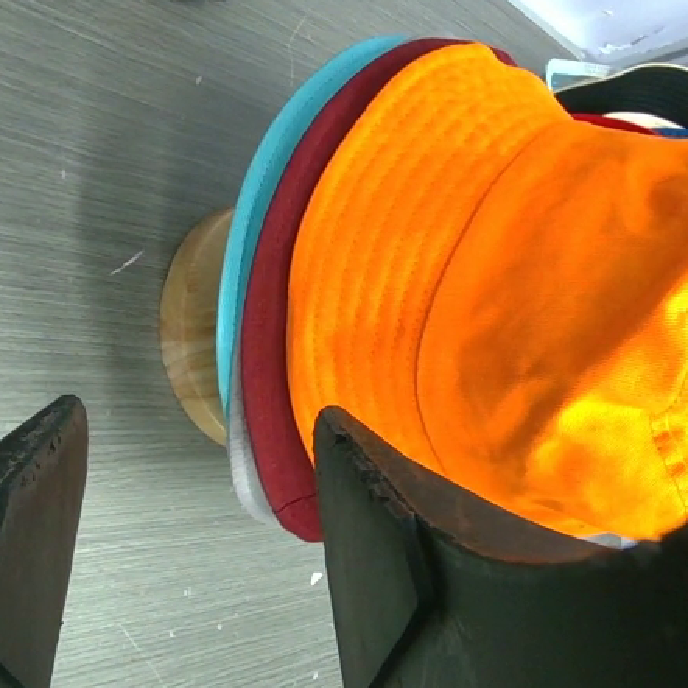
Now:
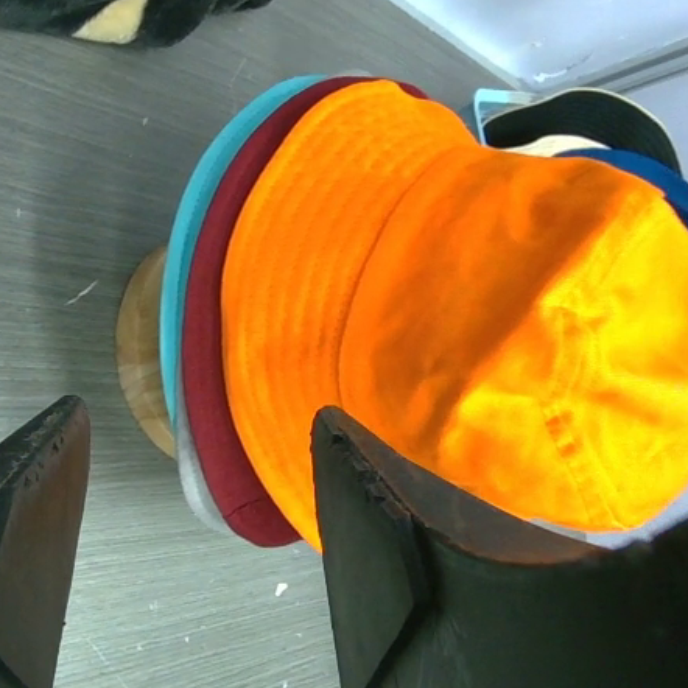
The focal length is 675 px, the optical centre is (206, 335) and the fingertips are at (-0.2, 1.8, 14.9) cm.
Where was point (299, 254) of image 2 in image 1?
[379, 236]
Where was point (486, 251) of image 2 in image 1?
[596, 242]
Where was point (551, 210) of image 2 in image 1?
[674, 200]
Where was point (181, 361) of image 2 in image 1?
[239, 347]
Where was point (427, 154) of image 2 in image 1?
[526, 129]
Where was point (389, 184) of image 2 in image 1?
[484, 161]
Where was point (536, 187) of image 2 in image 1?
[655, 172]
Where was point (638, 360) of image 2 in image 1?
out of view
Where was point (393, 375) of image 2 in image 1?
[481, 376]
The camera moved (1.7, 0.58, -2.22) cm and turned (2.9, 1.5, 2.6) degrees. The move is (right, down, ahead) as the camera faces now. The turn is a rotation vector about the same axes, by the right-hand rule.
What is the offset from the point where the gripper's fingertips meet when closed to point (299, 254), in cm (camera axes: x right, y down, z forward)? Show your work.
Match in image 1: (379, 236)
Lens distortion: small
With the camera's turn undone = (379, 236) rotated by (-2.9, -1.5, -2.6) degrees = (355, 264)
Parallax in x = 355 − 299 = 56 px
Pixels from centre = 355 − 206 = 149 px
Depth = (focal length × move right − pixels from centre × move ahead) / parallax = (675 × 1.7 − 149 × (-2.22)) / 56 = (1147.5 − (-330.78)) / 56 = 1478.28 / 56 = 26.4 cm
Right of the camera = (x − centre x) × depth / focal length = (299 − 206) × 26.4 / 675 = 3.6 cm
Down from the camera = (y − centre y) × depth / focal length = (254 − 335) × 26.4 / 675 = -3.2 cm
From the fingertips = (right, down, depth) − fingertips = (3.6, -3.2, 26.4) − (-0.2, 1.8, 14.9) = (3.8, -5.0, 11.5) cm
Between the fingers? no
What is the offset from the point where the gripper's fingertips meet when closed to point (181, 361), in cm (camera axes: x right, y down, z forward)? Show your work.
Match in image 1: (239, 347)
Lens distortion: small
With the camera's turn undone = (239, 347) rotated by (-2.9, -1.5, -2.6) degrees = (223, 380)
Parallax in x = 223 − 181 = 42 px
Pixels from centre = 223 − 206 = 17 px
Depth = (focal length × move right − pixels from centre × move ahead) / parallax = (675 × 1.7 − 17 × (-2.22)) / 42 = (1147.5 − (-37.74)) / 42 = 1185.24 / 42 = 28.2 cm
Right of the camera = (x − centre x) × depth / focal length = (181 − 206) × 28.2 / 675 = -1.0 cm
Down from the camera = (y − centre y) × depth / focal length = (361 − 335) × 28.2 / 675 = 1.1 cm
From the fingertips = (right, down, depth) − fingertips = (-1.0, 1.1, 28.2) − (-0.2, 1.8, 14.9) = (-0.8, -0.7, 13.3) cm
Between the fingers? no
